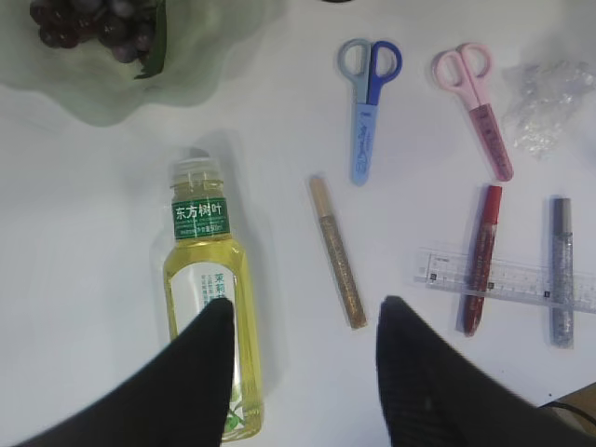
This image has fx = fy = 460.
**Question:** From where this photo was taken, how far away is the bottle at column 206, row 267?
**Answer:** 31.8 cm

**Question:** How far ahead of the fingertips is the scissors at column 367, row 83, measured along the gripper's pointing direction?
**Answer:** 29.8 cm

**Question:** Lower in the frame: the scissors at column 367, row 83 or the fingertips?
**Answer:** the fingertips

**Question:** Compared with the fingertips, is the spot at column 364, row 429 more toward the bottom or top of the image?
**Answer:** bottom

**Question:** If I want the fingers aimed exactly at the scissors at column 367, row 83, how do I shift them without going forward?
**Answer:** right 5.4 cm, then up 3.2 cm

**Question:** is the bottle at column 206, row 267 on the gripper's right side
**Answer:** no

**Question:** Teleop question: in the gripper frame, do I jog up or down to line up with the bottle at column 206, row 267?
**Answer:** down

